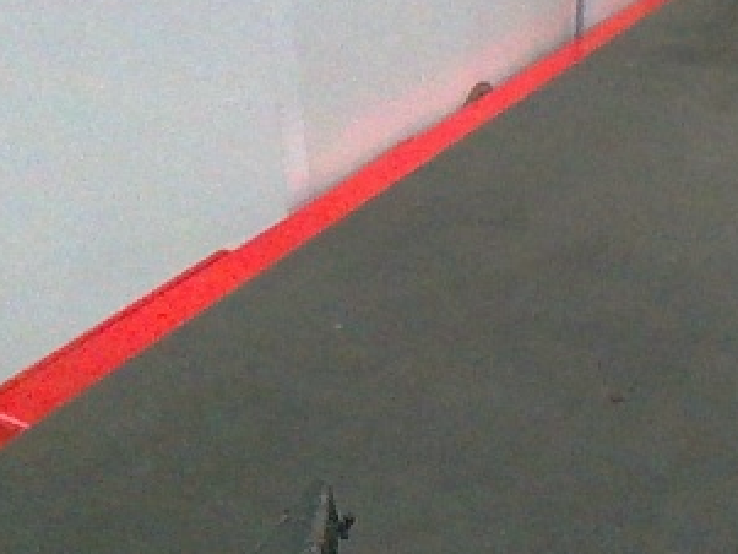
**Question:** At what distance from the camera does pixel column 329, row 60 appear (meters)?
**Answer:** 0.808

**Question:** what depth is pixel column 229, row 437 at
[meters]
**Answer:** 0.523

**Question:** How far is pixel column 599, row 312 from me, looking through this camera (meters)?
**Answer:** 0.610

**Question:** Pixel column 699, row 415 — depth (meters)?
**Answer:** 0.508

